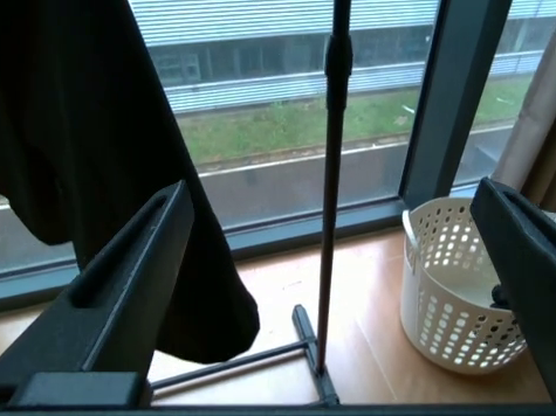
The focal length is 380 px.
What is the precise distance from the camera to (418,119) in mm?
1211

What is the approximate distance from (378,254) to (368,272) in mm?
100

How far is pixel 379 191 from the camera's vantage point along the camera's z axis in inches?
54.64

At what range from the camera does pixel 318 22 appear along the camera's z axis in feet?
3.186

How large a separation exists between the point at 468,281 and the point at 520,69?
703mm

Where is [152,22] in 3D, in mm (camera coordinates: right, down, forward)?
(-286, -428, 893)

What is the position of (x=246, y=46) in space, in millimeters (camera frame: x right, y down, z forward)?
(-78, -412, 969)

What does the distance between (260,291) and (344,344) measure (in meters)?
0.311

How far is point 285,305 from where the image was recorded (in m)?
1.158

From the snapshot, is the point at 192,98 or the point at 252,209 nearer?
the point at 192,98

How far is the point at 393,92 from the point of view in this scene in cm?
115.1

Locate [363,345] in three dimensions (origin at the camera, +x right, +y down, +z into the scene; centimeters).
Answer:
(23.9, 38.2, 104.1)

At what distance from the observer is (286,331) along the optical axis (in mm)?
1085

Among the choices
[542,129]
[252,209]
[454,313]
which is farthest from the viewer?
[252,209]

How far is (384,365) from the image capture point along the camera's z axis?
39.06 inches

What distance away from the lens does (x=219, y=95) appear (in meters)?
1.029

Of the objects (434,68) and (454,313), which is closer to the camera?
(454,313)

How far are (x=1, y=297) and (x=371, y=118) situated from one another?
1220 mm

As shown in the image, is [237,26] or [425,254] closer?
[237,26]

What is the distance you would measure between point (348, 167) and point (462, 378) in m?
0.719

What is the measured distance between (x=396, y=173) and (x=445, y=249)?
35.3 cm

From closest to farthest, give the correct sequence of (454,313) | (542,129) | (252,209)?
(454,313)
(542,129)
(252,209)

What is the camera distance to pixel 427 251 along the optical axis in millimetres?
1116
